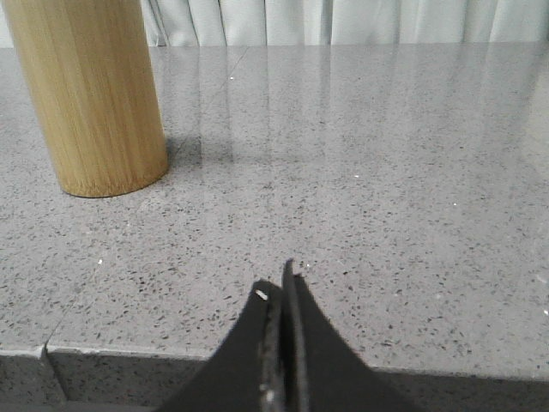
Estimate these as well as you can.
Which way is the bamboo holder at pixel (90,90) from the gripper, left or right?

left

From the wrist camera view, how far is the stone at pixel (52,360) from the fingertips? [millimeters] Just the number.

128

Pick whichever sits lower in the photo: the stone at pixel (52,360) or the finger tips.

the stone at pixel (52,360)

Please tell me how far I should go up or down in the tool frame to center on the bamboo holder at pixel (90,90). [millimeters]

40 up

